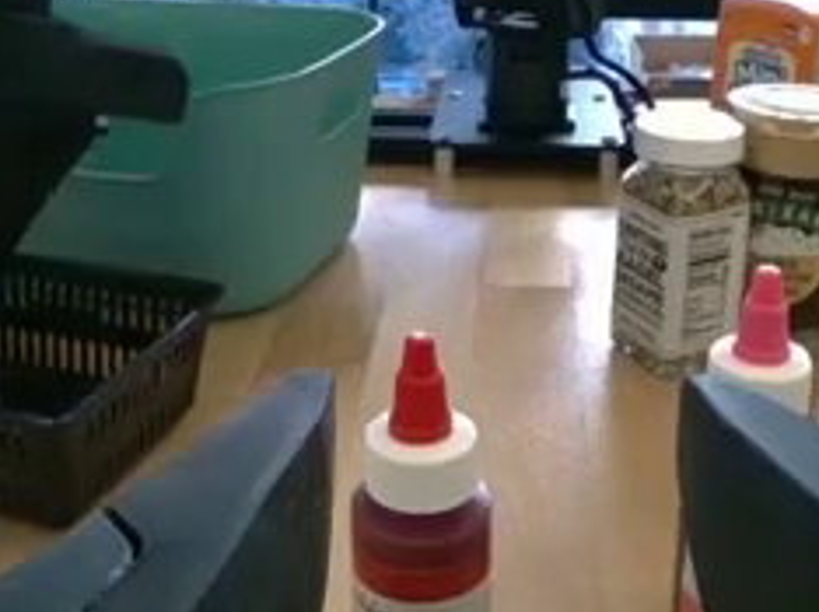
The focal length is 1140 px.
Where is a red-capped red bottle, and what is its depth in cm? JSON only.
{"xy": [425, 494], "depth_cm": 26.4}
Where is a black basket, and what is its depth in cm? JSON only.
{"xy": [103, 330], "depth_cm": 47.3}
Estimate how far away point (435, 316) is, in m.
0.548
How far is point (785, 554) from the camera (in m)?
0.082
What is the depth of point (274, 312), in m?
0.554
